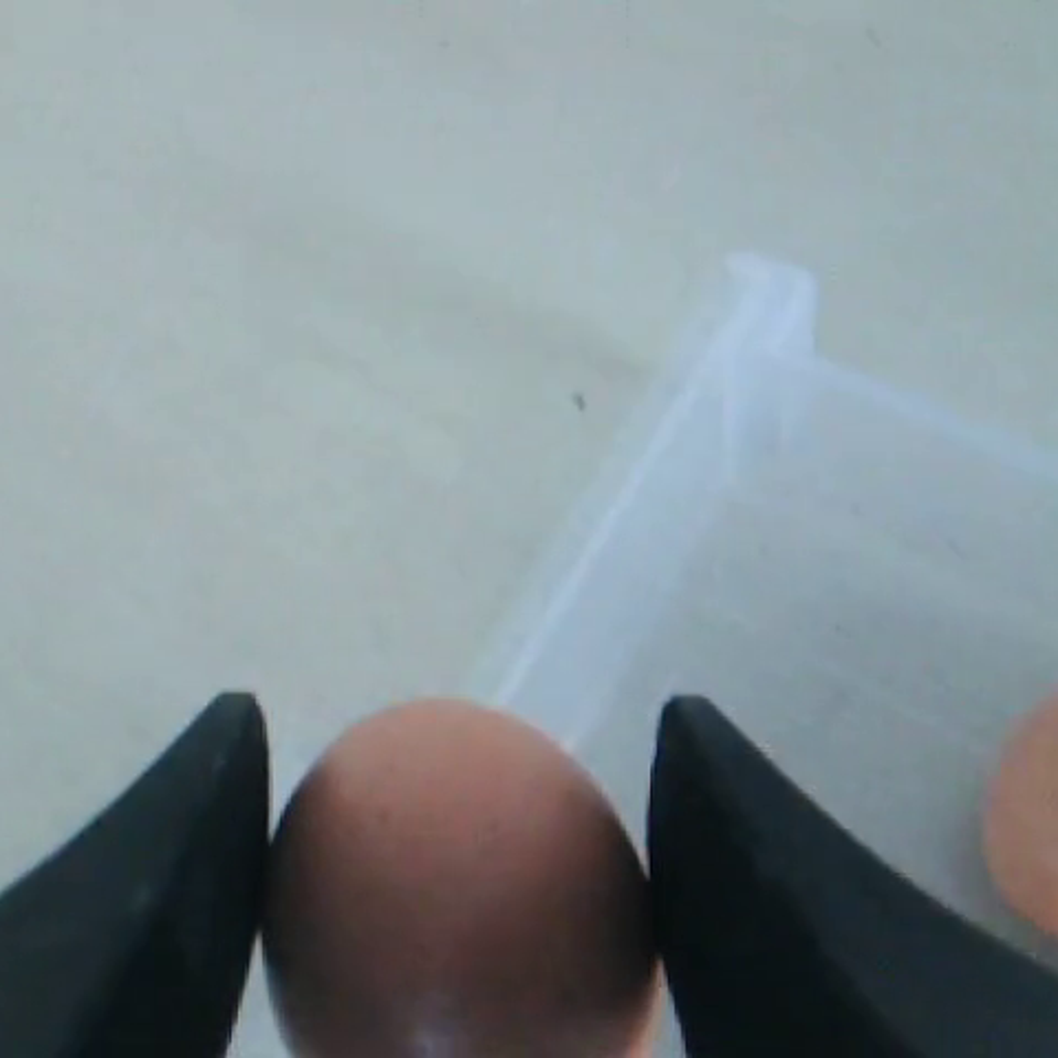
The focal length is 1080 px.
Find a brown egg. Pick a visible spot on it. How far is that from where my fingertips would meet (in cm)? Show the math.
Where the fingertips would meet: pixel (463, 774), depth ≈ 12.0 cm
Brown egg: pixel (459, 887), depth ≈ 9.5 cm
Forward = object depth - fingertip depth = 9.5 - 12.0 = -2.5 cm
Right of the fingertips ≈ 0.0 cm
Down from the fingertips ≈ 0.3 cm
Straight-line distance = √(forward² + right² + down²) = √((-2.5)² + 0.0² + 0.3²) = 2.5 cm
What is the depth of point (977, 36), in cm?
33.6
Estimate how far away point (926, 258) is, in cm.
31.3
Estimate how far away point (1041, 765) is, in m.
0.21
